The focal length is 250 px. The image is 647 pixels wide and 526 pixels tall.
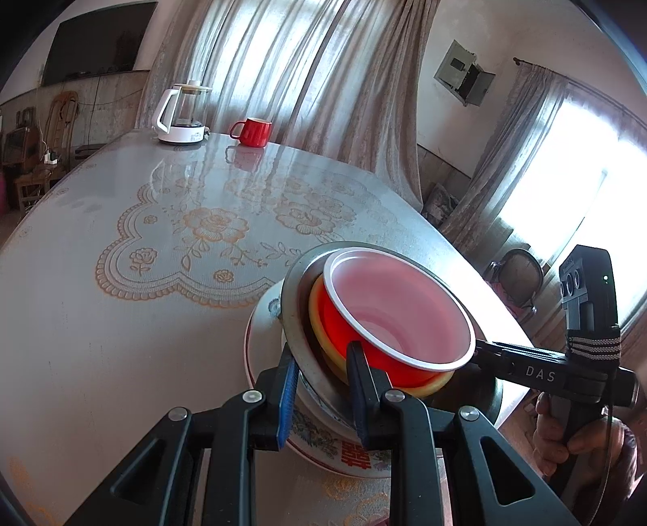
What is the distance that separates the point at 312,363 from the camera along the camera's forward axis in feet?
0.37

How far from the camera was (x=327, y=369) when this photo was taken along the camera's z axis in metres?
0.12

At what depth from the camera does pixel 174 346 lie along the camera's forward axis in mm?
168

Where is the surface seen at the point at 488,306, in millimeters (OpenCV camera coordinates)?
(374, 53, 462)

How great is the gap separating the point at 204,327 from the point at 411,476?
19.2 centimetres

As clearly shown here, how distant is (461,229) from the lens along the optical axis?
223.1 centimetres

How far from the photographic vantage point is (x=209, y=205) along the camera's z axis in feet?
1.11

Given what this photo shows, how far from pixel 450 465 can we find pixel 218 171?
0.55m

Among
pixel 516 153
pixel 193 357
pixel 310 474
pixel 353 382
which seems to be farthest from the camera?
pixel 516 153

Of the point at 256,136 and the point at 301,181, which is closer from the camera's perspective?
the point at 301,181

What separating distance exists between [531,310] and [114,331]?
226.3 centimetres

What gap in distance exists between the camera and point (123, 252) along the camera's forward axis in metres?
0.21

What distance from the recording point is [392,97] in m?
1.47

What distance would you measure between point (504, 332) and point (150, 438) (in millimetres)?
570

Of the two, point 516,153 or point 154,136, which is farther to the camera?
point 516,153

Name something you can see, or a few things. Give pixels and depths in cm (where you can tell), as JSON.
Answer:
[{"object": "counter", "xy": [101, 324]}, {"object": "glass kettle", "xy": [182, 115]}, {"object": "floral plate", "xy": [263, 344]}, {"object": "steel bowl", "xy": [291, 298], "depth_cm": 13.7}, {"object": "yellow bowl", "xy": [314, 313], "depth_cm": 13.2}, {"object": "red mug", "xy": [251, 132], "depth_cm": 62.2}]

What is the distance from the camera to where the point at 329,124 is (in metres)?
1.60

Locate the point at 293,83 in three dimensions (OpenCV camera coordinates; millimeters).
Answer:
(-198, -1440, 1371)
